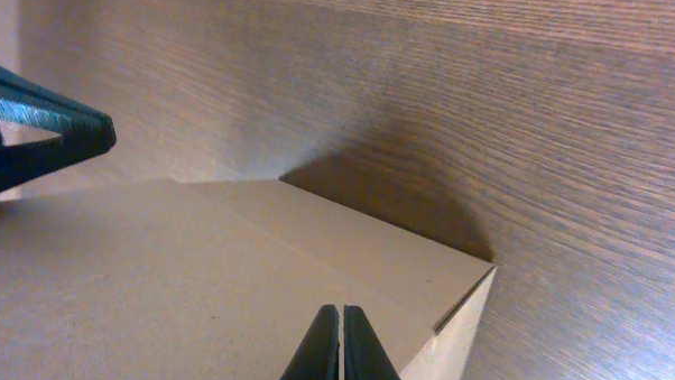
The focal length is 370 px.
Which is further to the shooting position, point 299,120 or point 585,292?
point 299,120

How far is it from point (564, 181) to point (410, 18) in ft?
0.46

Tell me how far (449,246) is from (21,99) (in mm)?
229

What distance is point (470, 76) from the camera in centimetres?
22.2

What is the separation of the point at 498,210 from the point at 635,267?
0.07 m

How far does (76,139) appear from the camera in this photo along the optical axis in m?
0.15

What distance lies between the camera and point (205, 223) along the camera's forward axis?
0.19m

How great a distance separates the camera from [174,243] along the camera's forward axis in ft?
0.52

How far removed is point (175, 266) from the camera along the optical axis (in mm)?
142

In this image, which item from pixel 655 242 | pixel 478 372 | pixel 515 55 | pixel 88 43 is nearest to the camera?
pixel 655 242

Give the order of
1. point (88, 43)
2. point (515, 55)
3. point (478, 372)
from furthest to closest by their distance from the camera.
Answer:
1. point (88, 43)
2. point (478, 372)
3. point (515, 55)

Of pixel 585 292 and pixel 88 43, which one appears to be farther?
pixel 88 43

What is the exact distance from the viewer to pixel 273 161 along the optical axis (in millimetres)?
319

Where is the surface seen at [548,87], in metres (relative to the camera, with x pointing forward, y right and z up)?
(0.199, 0.118, 0.057)

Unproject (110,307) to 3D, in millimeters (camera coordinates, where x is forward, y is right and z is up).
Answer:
(113, -70, -37)

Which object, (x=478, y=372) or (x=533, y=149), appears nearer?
(x=533, y=149)

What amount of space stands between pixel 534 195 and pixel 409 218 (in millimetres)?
79

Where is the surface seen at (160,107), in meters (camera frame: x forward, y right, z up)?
(0.409, -0.198, 0.093)

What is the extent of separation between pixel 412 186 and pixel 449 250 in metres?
0.05

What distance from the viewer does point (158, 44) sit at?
40.2 cm

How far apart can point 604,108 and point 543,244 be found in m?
0.08

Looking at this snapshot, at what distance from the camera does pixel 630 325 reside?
18.7 centimetres

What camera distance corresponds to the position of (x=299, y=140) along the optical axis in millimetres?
301
